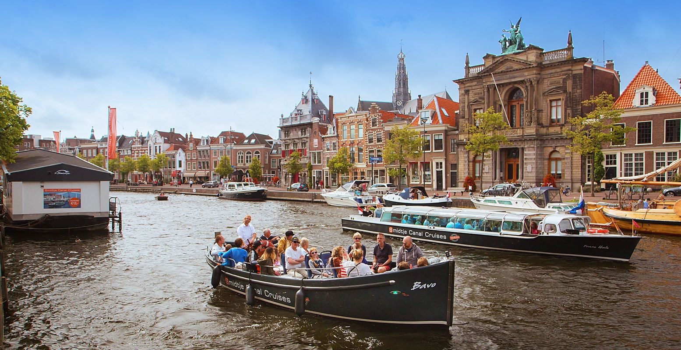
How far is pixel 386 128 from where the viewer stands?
65.4 metres

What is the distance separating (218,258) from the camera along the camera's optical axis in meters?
16.2

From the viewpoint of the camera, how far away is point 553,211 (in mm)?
28500

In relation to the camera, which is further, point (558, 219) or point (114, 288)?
point (558, 219)

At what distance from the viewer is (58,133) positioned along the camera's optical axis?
56938 mm

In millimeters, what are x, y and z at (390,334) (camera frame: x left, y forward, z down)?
(-1244, 11625, 3979)

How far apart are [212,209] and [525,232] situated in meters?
34.2

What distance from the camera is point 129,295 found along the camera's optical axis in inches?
629

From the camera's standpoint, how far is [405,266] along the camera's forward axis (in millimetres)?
11188

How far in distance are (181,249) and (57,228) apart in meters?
9.27

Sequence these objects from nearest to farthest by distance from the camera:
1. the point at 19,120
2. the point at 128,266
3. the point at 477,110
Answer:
the point at 128,266, the point at 19,120, the point at 477,110

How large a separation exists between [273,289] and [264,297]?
69cm

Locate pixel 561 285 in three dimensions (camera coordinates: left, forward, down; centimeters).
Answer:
(-773, 1634, 386)

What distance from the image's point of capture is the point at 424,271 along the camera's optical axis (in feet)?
35.4

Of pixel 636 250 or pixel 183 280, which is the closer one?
pixel 183 280

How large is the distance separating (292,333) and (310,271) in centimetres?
177

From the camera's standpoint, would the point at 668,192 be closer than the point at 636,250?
No

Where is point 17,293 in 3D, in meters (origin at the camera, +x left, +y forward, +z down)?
(11.02, 15.93, 4.06)

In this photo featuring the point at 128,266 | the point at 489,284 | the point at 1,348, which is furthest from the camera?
the point at 128,266

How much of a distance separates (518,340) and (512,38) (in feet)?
163

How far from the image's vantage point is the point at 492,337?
1170 centimetres

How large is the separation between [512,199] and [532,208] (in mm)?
2002

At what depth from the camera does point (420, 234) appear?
2494cm
